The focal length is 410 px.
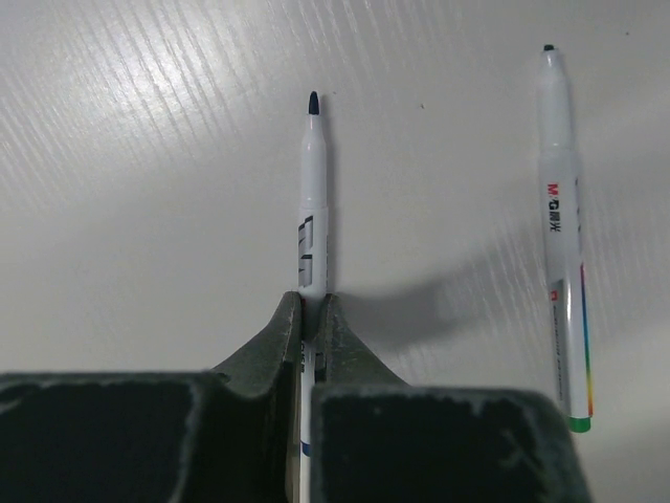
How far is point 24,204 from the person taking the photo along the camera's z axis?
0.152 meters

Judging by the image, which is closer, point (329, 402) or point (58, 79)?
point (329, 402)

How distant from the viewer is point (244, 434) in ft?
0.158

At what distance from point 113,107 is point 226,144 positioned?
0.041 meters

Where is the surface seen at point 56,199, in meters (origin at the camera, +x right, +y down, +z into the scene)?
(-0.103, -0.020, 0.150)

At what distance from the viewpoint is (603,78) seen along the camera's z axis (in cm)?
11.8

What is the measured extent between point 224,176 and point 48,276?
0.281 feet

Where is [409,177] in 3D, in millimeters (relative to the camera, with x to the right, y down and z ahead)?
(25, -25, 132)

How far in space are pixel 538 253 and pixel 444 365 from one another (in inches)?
2.04

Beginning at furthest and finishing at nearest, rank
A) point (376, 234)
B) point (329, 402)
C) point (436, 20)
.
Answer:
point (376, 234) > point (436, 20) > point (329, 402)

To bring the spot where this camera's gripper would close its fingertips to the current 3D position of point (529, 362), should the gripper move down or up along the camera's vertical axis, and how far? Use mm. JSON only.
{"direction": "down", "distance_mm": 20}

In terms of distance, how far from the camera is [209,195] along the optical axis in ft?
0.466

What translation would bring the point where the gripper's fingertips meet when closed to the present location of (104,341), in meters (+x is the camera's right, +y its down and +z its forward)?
(-0.095, 0.017, 0.016)

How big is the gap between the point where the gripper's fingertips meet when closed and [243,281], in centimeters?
3.5

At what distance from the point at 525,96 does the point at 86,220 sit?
0.510ft

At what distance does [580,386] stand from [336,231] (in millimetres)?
100

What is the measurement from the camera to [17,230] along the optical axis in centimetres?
15.6

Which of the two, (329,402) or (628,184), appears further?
(628,184)

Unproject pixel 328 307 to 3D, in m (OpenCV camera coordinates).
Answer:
(-0.002, 0.016, 0.125)

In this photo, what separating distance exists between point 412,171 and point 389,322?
0.054 m

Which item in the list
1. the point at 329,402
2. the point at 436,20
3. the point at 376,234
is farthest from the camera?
the point at 376,234

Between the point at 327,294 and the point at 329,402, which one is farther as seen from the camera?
the point at 327,294

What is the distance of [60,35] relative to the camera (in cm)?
13.2

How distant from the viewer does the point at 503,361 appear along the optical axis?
147 millimetres

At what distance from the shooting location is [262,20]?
0.406 feet

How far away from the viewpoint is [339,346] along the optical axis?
0.308 ft

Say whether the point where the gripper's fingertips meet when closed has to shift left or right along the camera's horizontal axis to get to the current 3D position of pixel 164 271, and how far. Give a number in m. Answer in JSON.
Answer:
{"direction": "left", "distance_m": 0.064}
